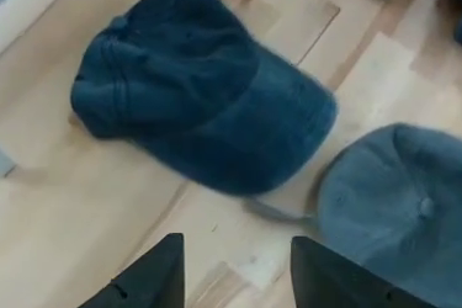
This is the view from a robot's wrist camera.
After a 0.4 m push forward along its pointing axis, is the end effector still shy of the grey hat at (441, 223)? No.
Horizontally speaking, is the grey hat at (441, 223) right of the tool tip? Yes.
